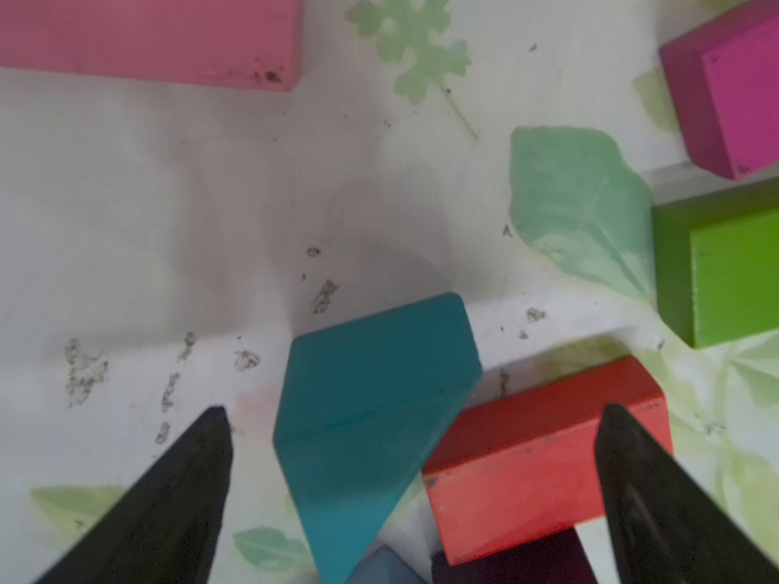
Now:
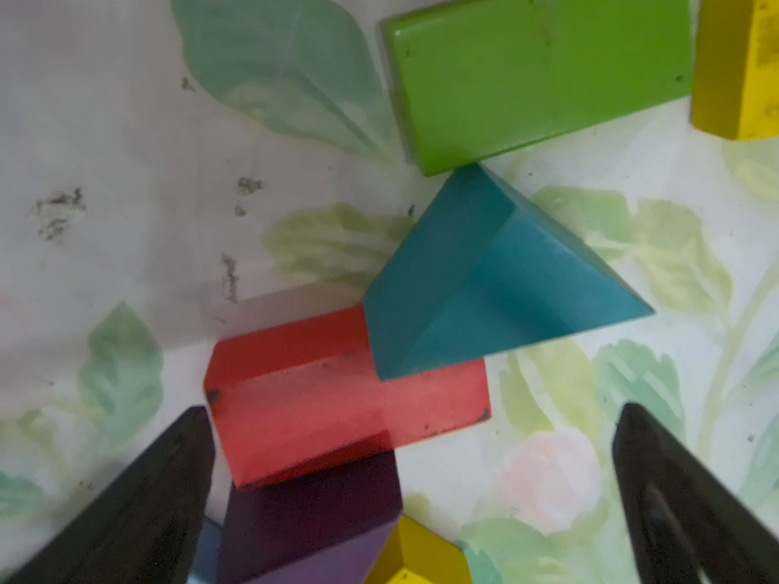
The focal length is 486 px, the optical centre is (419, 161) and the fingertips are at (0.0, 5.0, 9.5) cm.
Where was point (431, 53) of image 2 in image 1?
[720, 254]
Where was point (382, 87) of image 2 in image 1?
[657, 243]
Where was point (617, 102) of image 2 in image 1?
out of view
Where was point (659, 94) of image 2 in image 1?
out of view
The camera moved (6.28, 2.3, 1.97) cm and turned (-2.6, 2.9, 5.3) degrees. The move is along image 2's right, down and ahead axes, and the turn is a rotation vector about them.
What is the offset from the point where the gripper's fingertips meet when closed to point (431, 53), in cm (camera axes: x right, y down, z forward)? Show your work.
Match in image 1: (720, 254)
Lens distortion: small
Without the rotation = (720, 254) rotated by (2.6, -2.9, -5.3) degrees = (691, 203)
Disparity in x = 691 - 431 = 260 px
Pixels from centre = 691 - 419 = 272 px
Depth = (focal length · move right - pixels from centre · move ahead) / disparity = (486 · 6.28 - 272 · 1.97) / 260 = (3052.08 - 535.84) / 260 = 2516.24 / 260 = 9.7 cm
Right of the camera ≈ 0.2 cm
Down from the camera ≈ -2.0 cm
Offset = (right, down, depth) - fingertips = (0.2, -2.0, 9.7) - (0.0, 5.0, 9.5) = (0.2, -7.0, 0.2) cm
Would the fingertips close on that exact spot? no
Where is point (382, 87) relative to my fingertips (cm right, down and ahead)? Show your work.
Match in image 1: (657, 243)
Lens distortion: small
Without the rotation = (657, 243) rotated by (2.6, -2.9, -5.3) degrees = (631, 198)
Disparity in x = 631 - 382 = 249 px
Pixels from centre = 631 - 419 = 212 px
Depth = (focal length · move right - pixels from centre · move ahead) / disparity = (486 · 6.28 - 212 · 1.97) / 249 = (3052.08 - 417.64) / 249 = 2634.44 / 249 = 10.6 cm
Right of the camera = (x - centre x) · depth / focal length = (382 - 419) · 10.6 / 486 = -0.8 cm
Down from the camera = (y - centre y) · depth / focal length = (87 - 161) · 10.6 / 486 = -1.6 cm
Offset = (right, down, depth) - fingertips = (-0.8, -1.6, 10.6) - (0.0, 5.0, 9.5) = (-0.8, -6.6, 1.1) cm
Would the fingertips close on that exact spot? no
